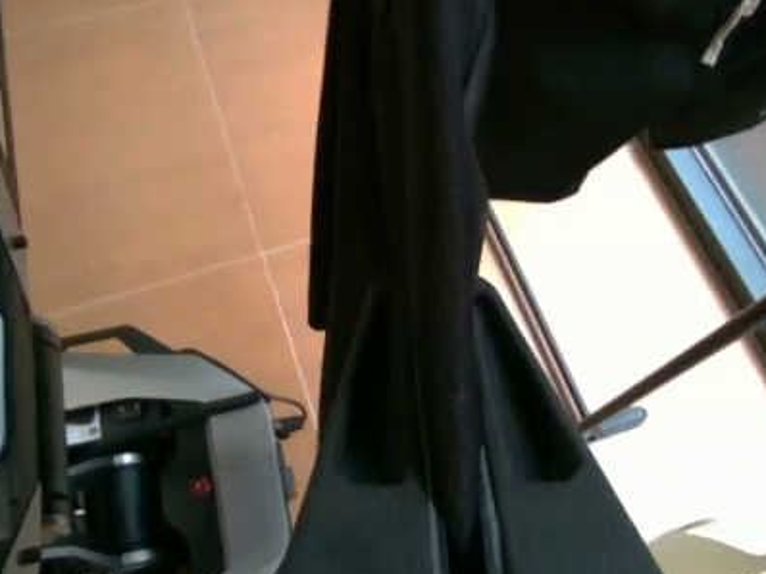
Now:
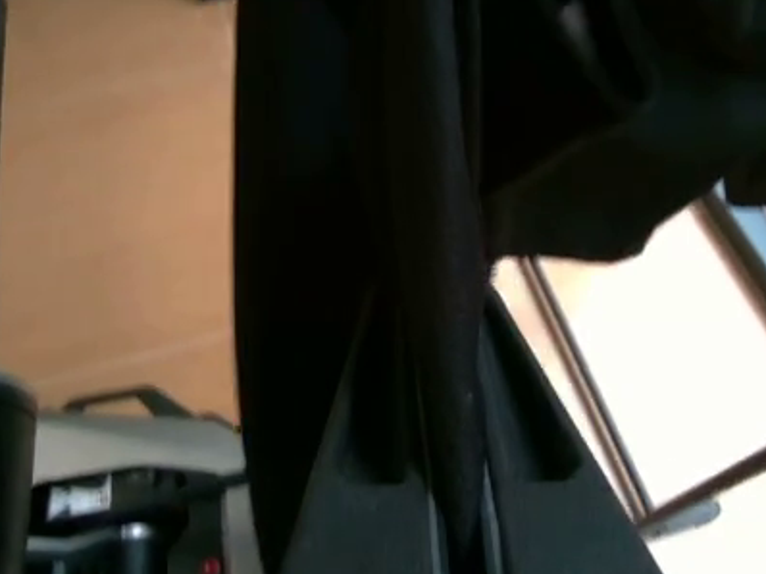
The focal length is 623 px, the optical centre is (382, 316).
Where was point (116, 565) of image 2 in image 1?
[110, 489]
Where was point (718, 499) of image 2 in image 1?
[644, 404]
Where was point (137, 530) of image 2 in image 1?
[127, 459]
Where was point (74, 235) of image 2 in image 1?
[30, 181]
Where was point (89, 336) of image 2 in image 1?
[56, 280]
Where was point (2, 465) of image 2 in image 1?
[44, 391]
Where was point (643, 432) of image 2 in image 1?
[581, 349]
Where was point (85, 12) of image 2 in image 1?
out of view
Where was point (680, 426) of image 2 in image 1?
[613, 343]
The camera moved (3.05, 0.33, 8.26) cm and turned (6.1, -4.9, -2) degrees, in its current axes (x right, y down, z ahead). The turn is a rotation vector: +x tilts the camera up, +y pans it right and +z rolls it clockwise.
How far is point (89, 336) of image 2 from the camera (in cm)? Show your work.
Same point in image 1: (56, 280)
Lens distortion: small
Corrected for the turn = (56, 280) rotated by (-6.1, 4.9, 2) degrees = (122, 337)
Parallax in x = 122 - 89 = 33 px
Pixels from centre = 122 - 382 = -260 px
Depth = (focal length * move right - pixels from centre * move ahead) / parallax = (623 * 3.05 - (-260) * 8.26) / 33 = (1900.15 - (-2147.6)) / 33 = 4047.75 / 33 = 122.7 cm
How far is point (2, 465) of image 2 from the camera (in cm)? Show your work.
Same point in image 1: (44, 391)
Lens distortion: small
Corrected for the turn = (44, 391) rotated by (-6.1, 4.9, 2) degrees = (102, 444)
Parallax in x = 102 - 2 = 100 px
Pixels from centre = 102 - 382 = -280 px
Depth = (focal length * move right - pixels from centre * move ahead) / parallax = (623 * 3.05 - (-280) * 8.26) / 100 = (1900.15 - (-2312.8)) / 100 = 4212.95 / 100 = 42.1 cm
